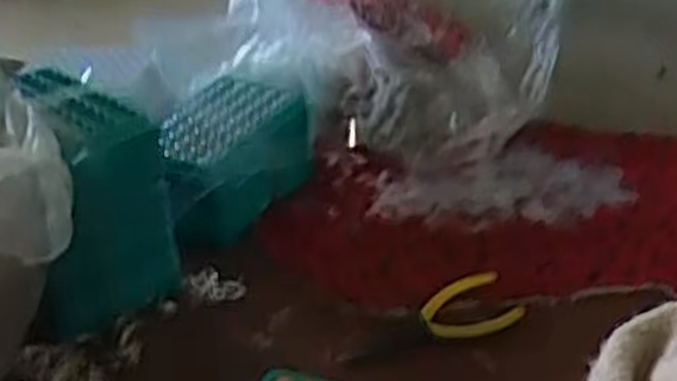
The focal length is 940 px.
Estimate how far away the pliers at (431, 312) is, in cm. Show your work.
Edges: (337, 359), (526, 311)
True size across the line of sight: about 12.9 cm
Size in pixels = sqrt((526 - 337)^2 + (359 - 311)^2) = 195 px
Depth = focal length * true size / size in pixels = 940 * 12.9 / 195 = 62.2 cm
